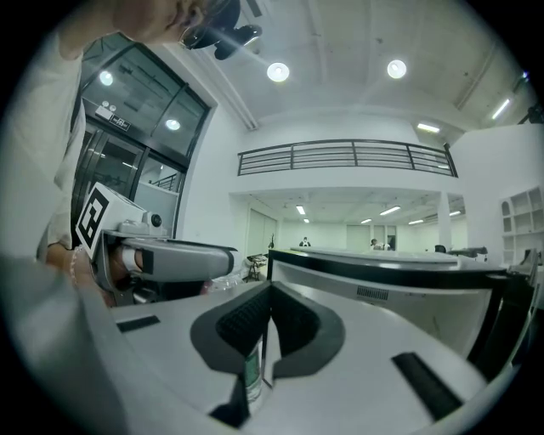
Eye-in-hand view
Query: Please determine whether the point at x=266, y=104 is closer to the camera than the point at x=291, y=234. True or false?
Result: True
Query: Tell me the distance from the camera to the point at x=178, y=232. (in metres) Leave out the unit.
Result: 2.16
Query: Determine whether the point at x=245, y=271 is positioned at a distance of less than 1.9 m from the camera. True or false?
Result: False
Query: From the camera, how far is the point at x=312, y=115? (in metres) Leave out the unit.
Result: 3.20
Query: What depth does the camera see the point at x=217, y=189 at? (in metres) Leave out the unit.
Result: 2.97
Query: Could you estimate how far the point at x=309, y=152 is from the camera? (in metres) Leave out the unit.
Result: 2.99
